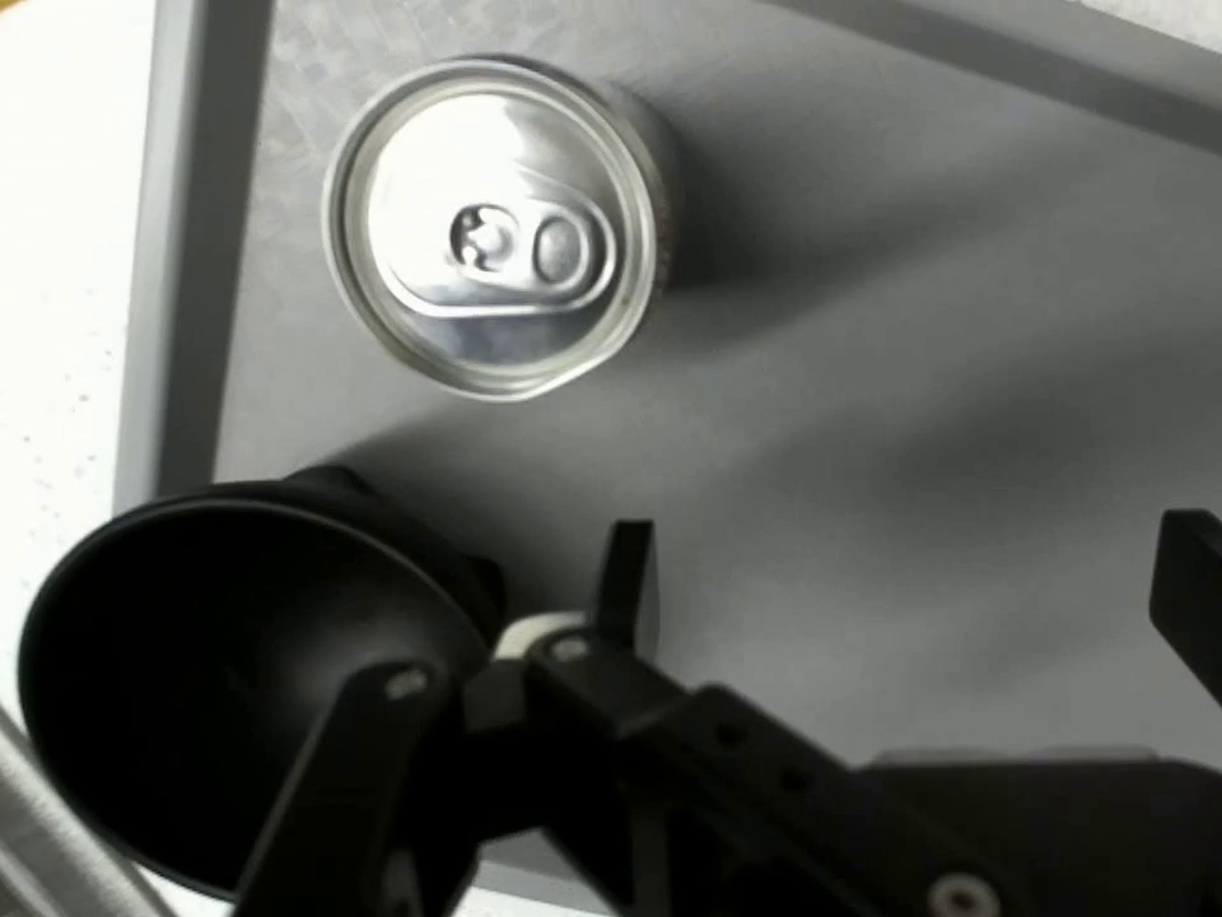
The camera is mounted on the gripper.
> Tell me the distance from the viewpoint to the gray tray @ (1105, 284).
26.2 centimeters
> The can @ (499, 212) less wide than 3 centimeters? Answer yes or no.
No
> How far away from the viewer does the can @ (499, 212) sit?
15.2 centimeters
